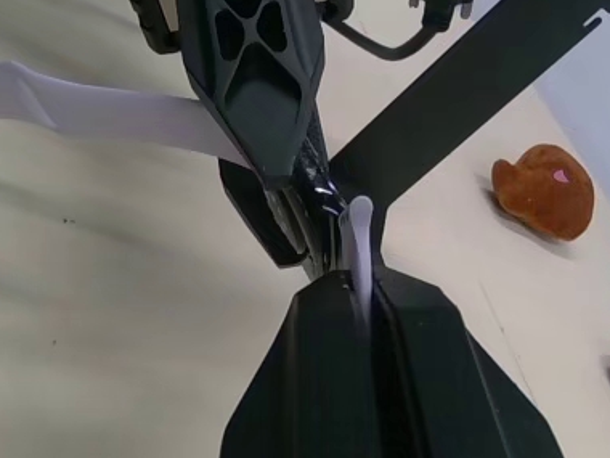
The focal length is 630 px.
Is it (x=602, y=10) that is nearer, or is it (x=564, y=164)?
(x=602, y=10)

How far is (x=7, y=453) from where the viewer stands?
157mm

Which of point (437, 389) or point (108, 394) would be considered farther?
point (108, 394)

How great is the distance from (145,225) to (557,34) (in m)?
0.19

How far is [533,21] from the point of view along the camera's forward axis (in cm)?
25.8

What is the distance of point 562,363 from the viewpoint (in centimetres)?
41.2

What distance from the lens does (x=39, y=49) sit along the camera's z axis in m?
0.26

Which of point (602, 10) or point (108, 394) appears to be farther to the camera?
point (602, 10)

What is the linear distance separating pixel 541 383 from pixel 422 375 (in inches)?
13.51

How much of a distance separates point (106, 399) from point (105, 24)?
0.637 ft

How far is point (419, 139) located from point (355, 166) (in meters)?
0.03

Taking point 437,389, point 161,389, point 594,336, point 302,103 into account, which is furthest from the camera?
point 594,336

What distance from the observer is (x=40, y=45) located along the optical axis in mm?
263

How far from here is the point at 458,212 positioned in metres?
0.45

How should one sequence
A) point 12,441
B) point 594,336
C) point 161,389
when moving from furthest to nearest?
point 594,336 > point 161,389 > point 12,441

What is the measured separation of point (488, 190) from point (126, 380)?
0.40 m

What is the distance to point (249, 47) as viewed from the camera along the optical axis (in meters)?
0.12

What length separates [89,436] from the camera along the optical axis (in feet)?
0.57

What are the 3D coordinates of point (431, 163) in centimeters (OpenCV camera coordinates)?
(6.3, -3.3, 31.8)

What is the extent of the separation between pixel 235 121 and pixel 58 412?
0.346 feet

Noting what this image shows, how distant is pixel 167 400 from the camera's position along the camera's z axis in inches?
7.82

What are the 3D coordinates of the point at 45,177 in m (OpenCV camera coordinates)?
(-0.092, -0.018, 0.221)

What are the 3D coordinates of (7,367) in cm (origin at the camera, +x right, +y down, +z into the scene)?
(-8.1, 3.8, 17.1)
